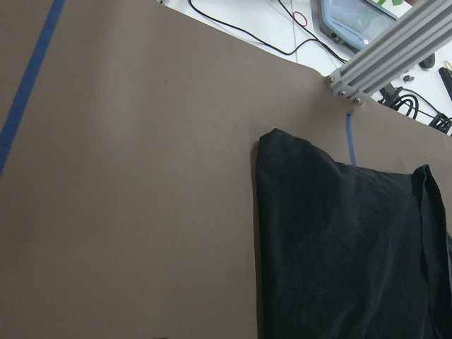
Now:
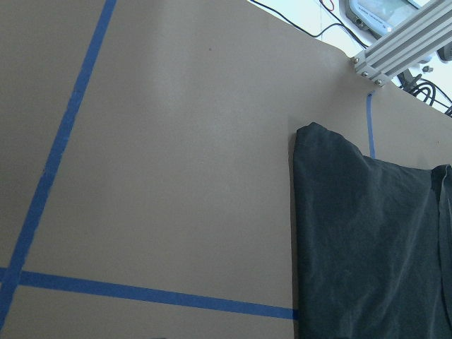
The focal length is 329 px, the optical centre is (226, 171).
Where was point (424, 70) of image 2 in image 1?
[405, 79]
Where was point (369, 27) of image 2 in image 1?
[345, 41]
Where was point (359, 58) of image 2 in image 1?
[335, 77]
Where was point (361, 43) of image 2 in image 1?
[338, 57]
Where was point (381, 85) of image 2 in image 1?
[360, 103]
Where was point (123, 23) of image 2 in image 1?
[60, 60]
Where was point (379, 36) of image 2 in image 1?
[356, 49]
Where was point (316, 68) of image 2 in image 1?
[289, 90]
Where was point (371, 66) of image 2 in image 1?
[348, 84]
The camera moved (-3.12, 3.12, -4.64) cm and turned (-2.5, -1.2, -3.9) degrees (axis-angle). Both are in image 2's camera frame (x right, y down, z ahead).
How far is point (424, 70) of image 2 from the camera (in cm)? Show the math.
Match in image 1: (405, 79)
Lens distortion: small
Corrected for the turn = (405, 79) rotated by (2.5, 1.2, 3.9) degrees = (423, 75)
Parallax in y = 75 - 70 = 5 px, too small to triangulate
Depth: about 91.2 cm
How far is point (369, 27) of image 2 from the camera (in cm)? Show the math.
Match in image 1: (345, 41)
Lens distortion: small
Corrected for the turn = (345, 41) rotated by (2.5, 1.2, 3.9) degrees = (364, 32)
Parallax in x = 364 - 369 = -5 px, too small to triangulate
Depth: about 80.7 cm
